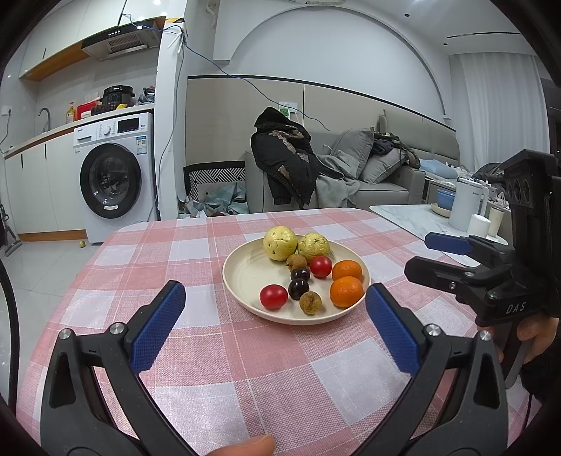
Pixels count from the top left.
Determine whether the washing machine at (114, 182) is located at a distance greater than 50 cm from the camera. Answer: yes
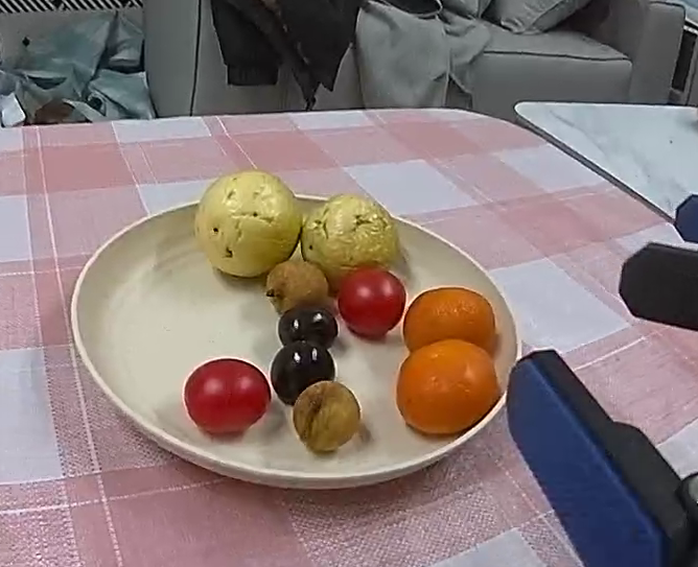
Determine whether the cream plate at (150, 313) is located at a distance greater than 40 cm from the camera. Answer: no
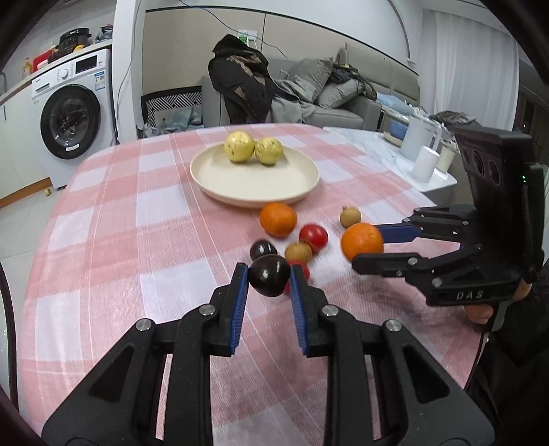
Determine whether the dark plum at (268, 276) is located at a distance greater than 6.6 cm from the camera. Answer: yes
